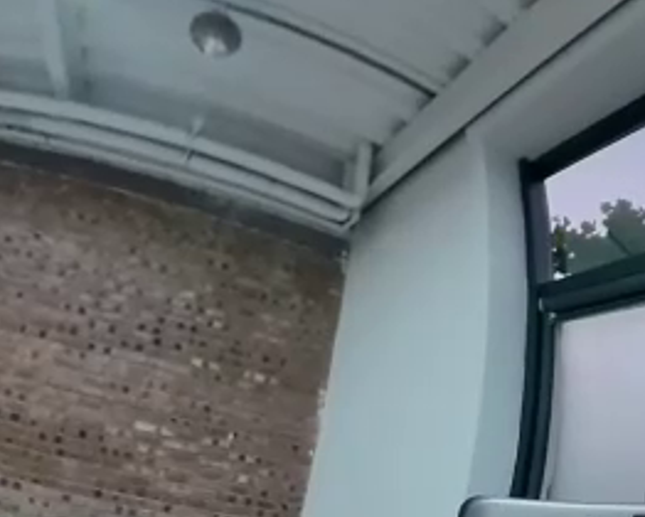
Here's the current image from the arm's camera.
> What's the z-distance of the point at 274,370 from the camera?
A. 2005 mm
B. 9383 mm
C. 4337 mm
A.
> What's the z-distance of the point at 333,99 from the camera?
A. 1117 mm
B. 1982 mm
B.
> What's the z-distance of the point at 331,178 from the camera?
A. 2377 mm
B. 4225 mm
A.
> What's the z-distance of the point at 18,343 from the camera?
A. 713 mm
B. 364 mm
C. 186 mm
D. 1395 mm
D.
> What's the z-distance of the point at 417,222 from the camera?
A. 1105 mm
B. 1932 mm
B.
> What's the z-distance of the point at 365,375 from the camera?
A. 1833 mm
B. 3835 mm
A.
